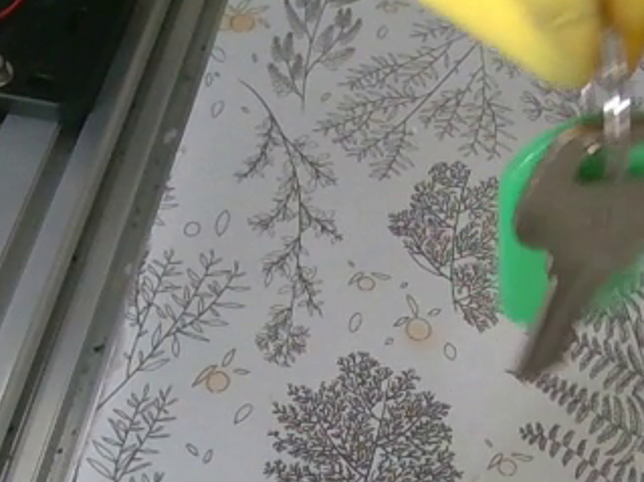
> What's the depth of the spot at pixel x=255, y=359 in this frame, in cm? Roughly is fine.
Approx. 27 cm.
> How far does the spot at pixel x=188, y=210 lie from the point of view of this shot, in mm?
Approx. 303 mm.
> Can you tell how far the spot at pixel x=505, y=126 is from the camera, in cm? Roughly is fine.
Approx. 34 cm.
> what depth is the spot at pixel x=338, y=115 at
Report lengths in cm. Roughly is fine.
Approx. 33 cm.
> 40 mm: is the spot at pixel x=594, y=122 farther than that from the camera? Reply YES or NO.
YES.
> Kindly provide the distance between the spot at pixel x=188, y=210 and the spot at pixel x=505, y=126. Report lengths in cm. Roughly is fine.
Approx. 14 cm.
